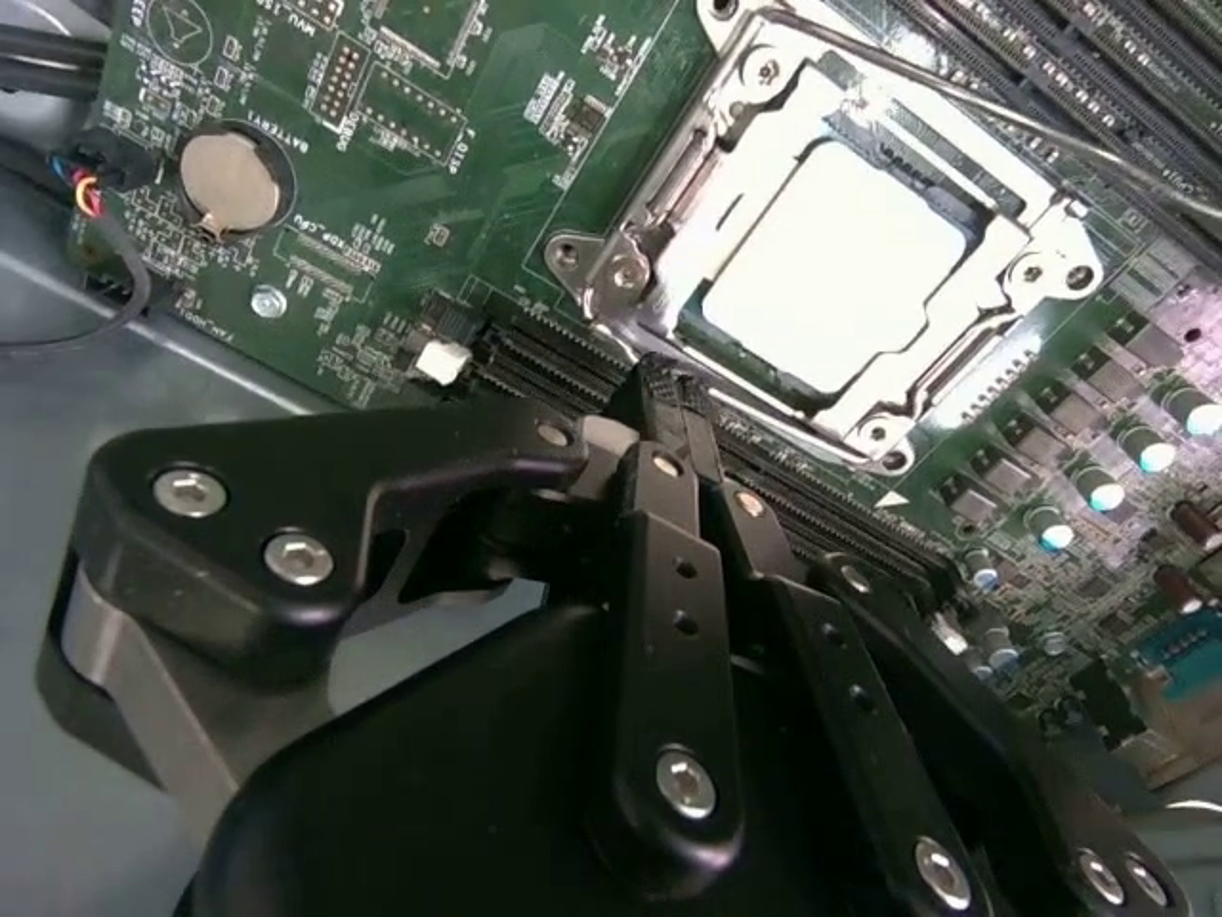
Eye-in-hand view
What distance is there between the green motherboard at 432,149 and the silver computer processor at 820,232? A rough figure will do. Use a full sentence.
Between the green motherboard at 432,149 and the silver computer processor at 820,232, the distance is 8 centimetres.
